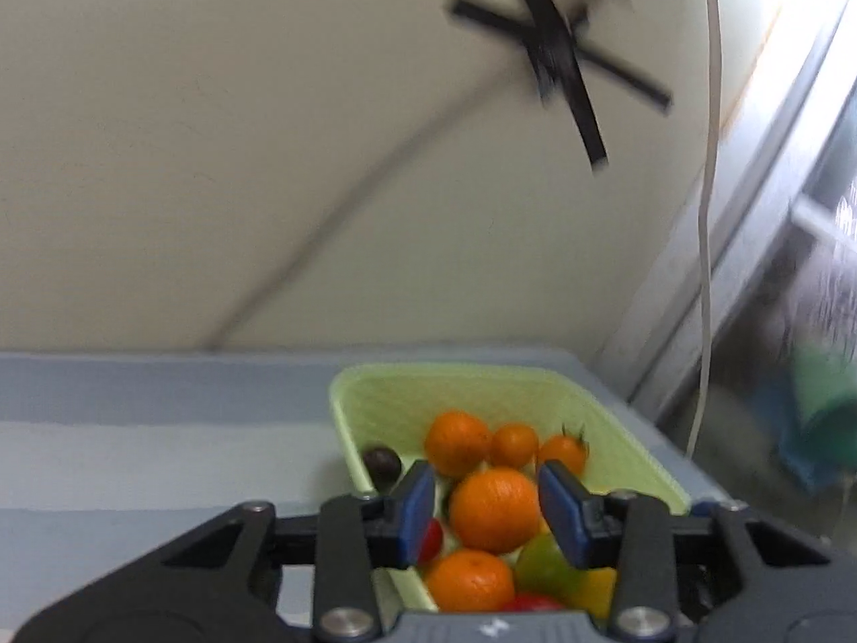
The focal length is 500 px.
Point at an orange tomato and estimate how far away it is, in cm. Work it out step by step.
Location: (513, 446)
Opposite edges: (491, 443), (537, 448)
Size in pixels = √((537 − 491)² + (448 − 443)²) = 46 px
True size ≈ 2.7 cm
Depth = focal length × true size / size in pixels = 500 × 2.7 / 46 = 29.3 cm
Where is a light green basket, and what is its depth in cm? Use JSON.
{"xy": [390, 404], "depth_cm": 26.9}
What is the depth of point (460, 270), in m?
0.40
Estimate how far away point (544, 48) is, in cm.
29.6
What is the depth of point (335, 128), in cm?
26.8
